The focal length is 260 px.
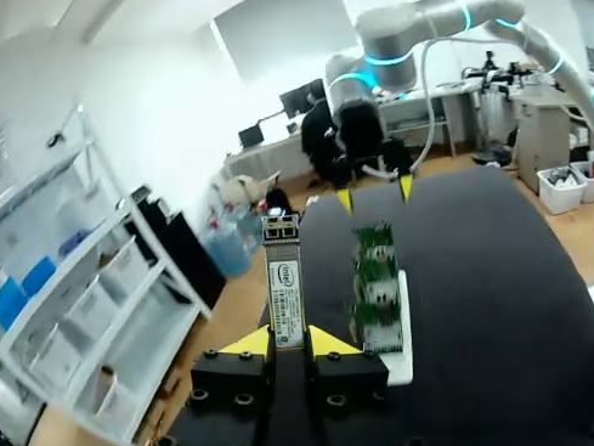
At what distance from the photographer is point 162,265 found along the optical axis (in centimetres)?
142.2

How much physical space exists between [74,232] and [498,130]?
3.397m

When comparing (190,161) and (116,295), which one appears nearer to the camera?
(116,295)

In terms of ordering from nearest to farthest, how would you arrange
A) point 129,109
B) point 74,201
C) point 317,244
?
point 317,244 < point 74,201 < point 129,109

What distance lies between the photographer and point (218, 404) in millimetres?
64

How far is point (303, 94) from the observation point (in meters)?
2.628

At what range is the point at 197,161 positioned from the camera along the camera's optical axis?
249.5cm

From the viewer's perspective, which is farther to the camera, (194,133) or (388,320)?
(194,133)

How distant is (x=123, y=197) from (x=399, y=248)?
4.693 ft

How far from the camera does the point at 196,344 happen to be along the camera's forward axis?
150.6 cm

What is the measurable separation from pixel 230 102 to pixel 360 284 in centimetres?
338.1

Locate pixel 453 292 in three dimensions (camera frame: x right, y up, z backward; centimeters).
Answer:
(28.4, -12.2, -38.7)

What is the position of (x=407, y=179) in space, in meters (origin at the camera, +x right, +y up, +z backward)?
(0.175, 0.070, -0.375)

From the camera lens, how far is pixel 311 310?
0.492 metres

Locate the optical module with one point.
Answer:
(286, 281)

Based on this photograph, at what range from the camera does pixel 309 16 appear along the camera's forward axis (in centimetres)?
224.4

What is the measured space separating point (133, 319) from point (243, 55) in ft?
10.240

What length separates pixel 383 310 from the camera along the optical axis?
0.275m
